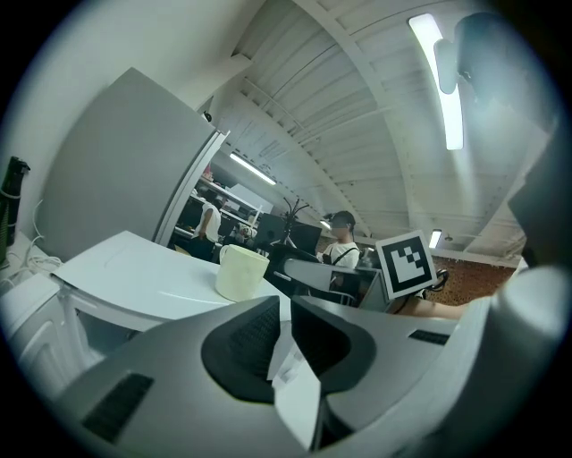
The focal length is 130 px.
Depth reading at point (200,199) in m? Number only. 2.43
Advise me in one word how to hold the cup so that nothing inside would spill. Upright
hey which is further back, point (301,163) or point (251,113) point (301,163)
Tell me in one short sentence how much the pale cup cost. I can't tell the cup's price from a photo.
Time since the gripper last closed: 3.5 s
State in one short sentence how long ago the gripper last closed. The gripper last closed 3.5 seconds ago.
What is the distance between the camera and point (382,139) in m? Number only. 1.43
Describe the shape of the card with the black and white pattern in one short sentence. The card is square.
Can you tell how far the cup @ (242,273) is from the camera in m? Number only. 0.21
